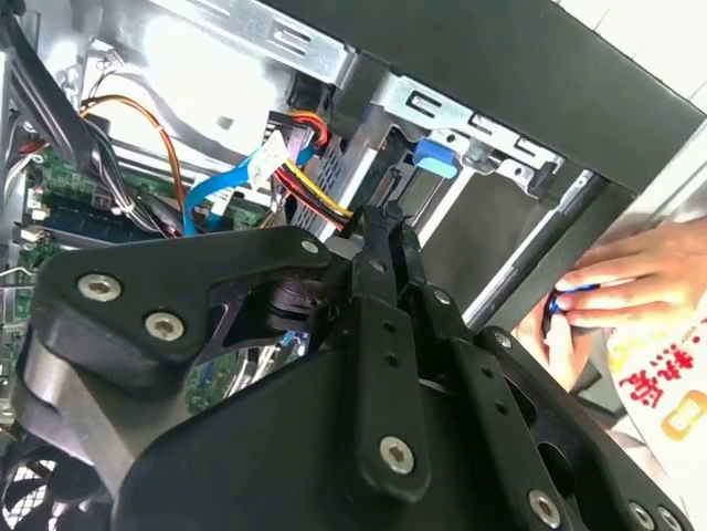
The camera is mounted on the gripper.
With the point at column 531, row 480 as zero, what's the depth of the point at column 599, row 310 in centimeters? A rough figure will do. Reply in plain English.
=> The point at column 599, row 310 is farther from the camera than the point at column 531, row 480 by 35 cm.
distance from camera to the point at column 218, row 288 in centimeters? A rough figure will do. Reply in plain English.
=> The point at column 218, row 288 lies at roughly 8 cm from the camera.
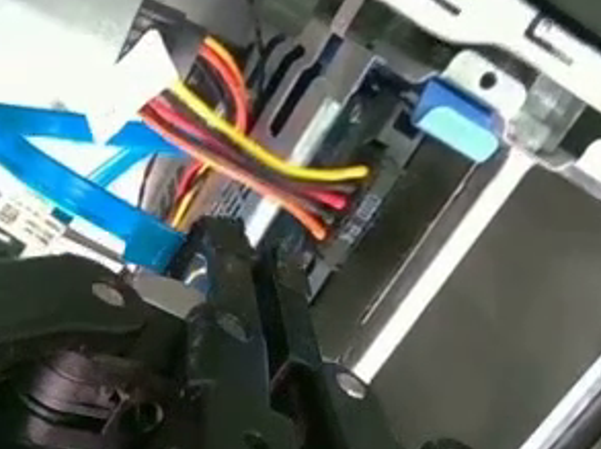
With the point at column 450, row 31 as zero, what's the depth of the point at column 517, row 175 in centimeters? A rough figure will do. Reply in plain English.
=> The point at column 517, row 175 is farther from the camera than the point at column 450, row 31 by 3 cm.
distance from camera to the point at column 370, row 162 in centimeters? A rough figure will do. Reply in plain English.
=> The point at column 370, row 162 lies at roughly 17 cm from the camera.
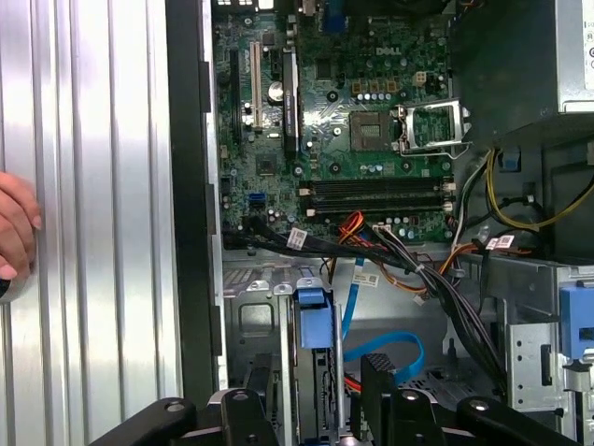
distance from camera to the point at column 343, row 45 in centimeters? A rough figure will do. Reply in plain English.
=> The point at column 343, row 45 lies at roughly 39 cm from the camera.
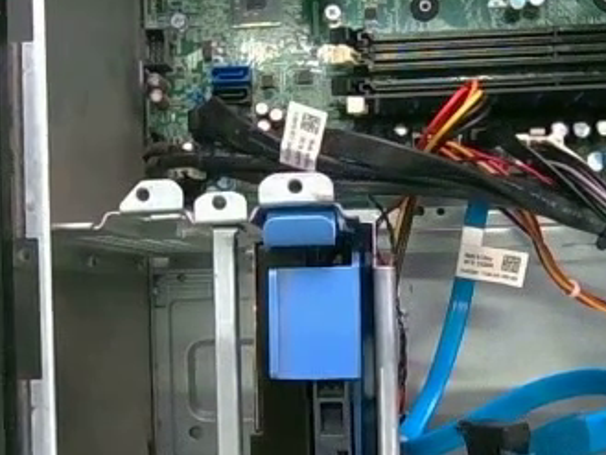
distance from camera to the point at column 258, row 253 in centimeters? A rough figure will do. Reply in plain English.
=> The point at column 258, row 253 lies at roughly 17 cm from the camera.
